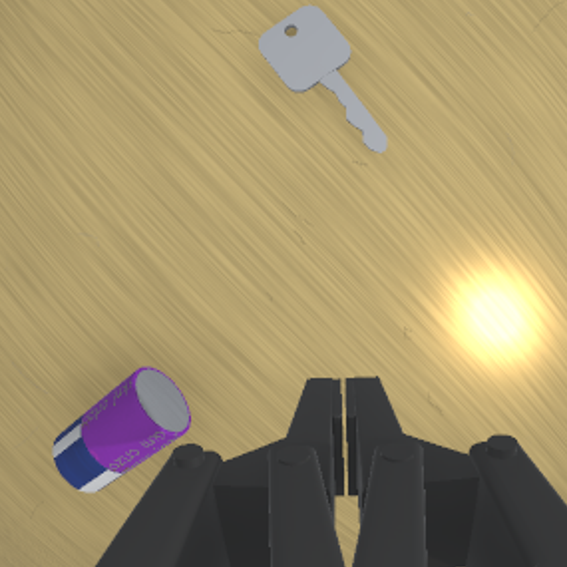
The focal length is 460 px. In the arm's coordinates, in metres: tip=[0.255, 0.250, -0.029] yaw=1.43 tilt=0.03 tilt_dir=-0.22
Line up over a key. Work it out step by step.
Key: pixel (317, 64)
Where the gripper would land: (342, 335)
Offset right in the image ≈ -0.005 m
Offset up in the image ≈ 0.084 m
Image right, in the arm's axes = (cos(yaw), sin(yaw)) = (cos(1.43), sin(1.43)) = (0.140, 0.990)
Image up, in the arm's axes = (-sin(yaw), cos(yaw)) = (-0.990, 0.140)
Move = offset right × image right + offset up × image up = -0.005 × (0.140, 0.990) + 0.084 × (-0.990, 0.140) = (-0.084, 0.007) m
Goal = tip + move = (0.255, 0.250) + (-0.084, 0.007) = (0.171, 0.257) m
Length of the move = √((-0.084)² + 0.007²) = 0.084 m
Already lined up (within 0.02 m)? 0.084 ≥ 0.02, so no
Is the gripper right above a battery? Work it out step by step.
Battery: pixel (122, 430)
Where the gripper would land: (342, 335)
Offset right in the image ≈ -0.070 m
Offset up in the image ≈ -0.022 m
Image right, in the arm's axes = (cos(yaw), sin(yaw)) = (cos(1.43), sin(1.43)) = (0.140, 0.990)
Image up, in the arm's axes = (-sin(yaw), cos(yaw)) = (-0.990, 0.140)
Move = offset right × image right + offset up × image up = -0.070 × (0.140, 0.990) + (-0.022) × (-0.990, 0.140) = (0.012, -0.072) m
Goal = tip + move = (0.255, 0.250) + (0.012, -0.072) = (0.267, 0.178) m
Length of the move = √(0.012² + (-0.072)²) = 0.073 m
Lined up (within 0.02 m)? 0.073 ≥ 0.02, so no
